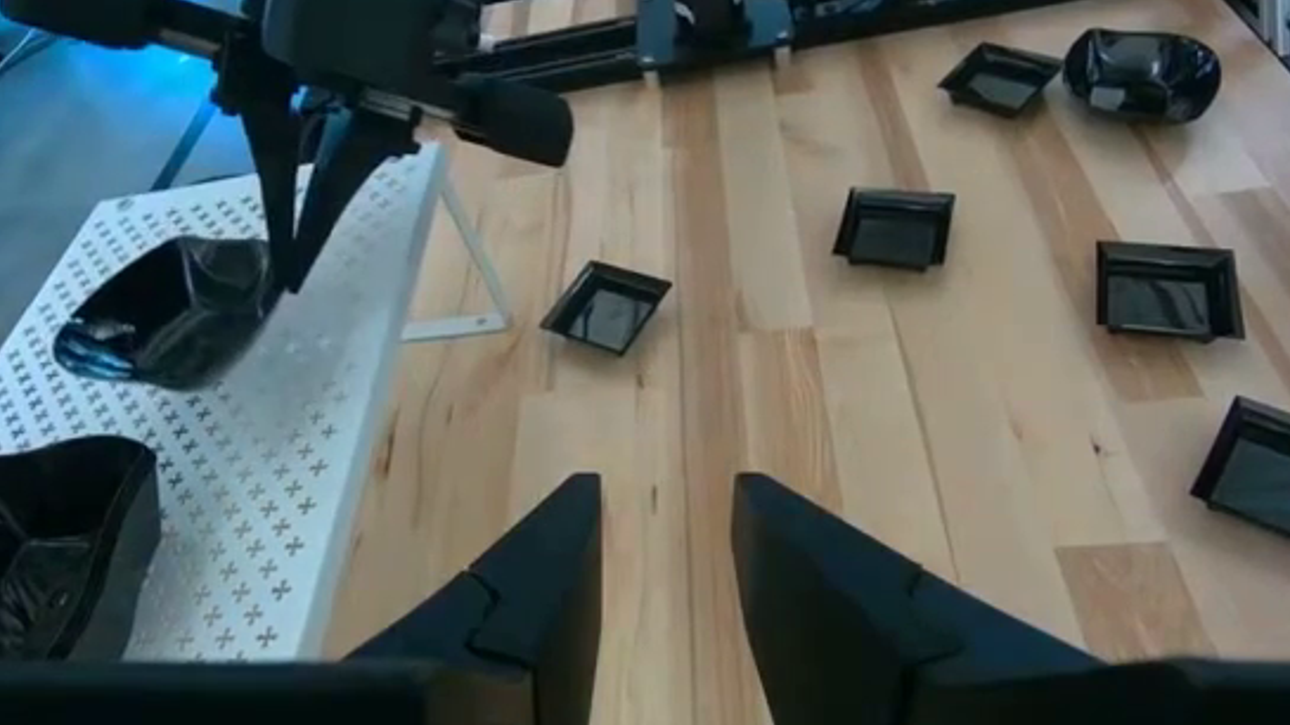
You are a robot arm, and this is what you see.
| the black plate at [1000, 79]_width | 6.0 cm |
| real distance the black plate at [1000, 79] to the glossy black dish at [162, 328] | 54.5 cm |
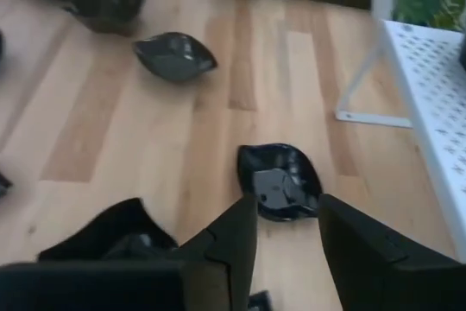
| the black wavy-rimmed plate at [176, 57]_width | 8.2 cm |
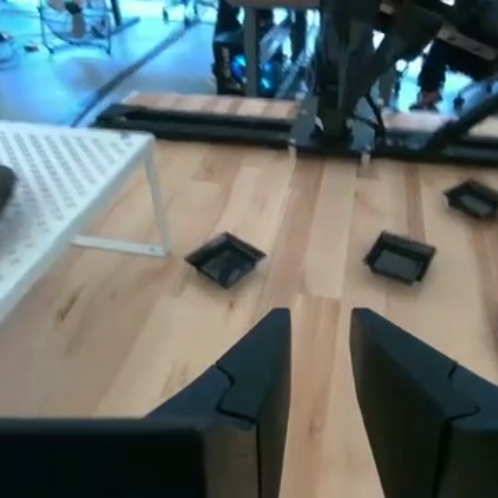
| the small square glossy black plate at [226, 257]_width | 5.4 cm |
